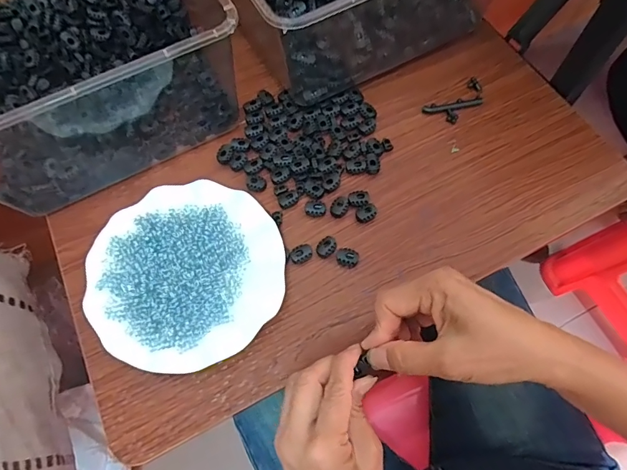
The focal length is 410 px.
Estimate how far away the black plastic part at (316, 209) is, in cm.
43.1
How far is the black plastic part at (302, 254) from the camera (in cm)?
41.1
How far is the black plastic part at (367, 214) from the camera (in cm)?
42.7
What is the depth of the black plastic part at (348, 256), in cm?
41.2
